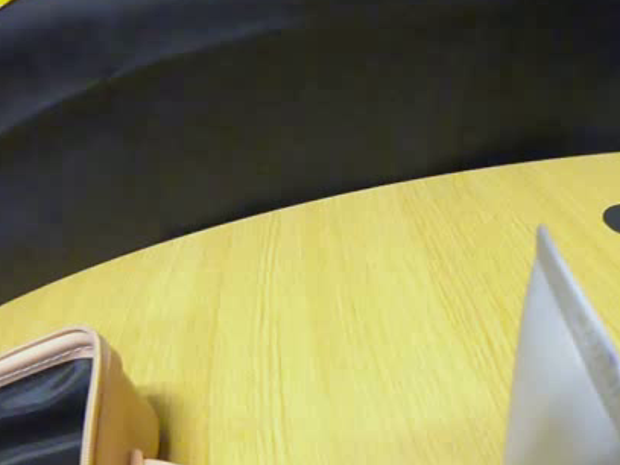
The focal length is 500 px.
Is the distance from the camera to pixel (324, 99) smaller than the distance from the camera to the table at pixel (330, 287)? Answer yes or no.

No

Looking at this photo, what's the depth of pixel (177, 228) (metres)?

0.459 metres

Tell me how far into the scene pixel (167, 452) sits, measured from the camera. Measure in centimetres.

24.3 centimetres

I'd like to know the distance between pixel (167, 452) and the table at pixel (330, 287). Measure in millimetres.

156 millimetres

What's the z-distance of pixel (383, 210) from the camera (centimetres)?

40.3 centimetres

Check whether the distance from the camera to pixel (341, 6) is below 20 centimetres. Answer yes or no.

No

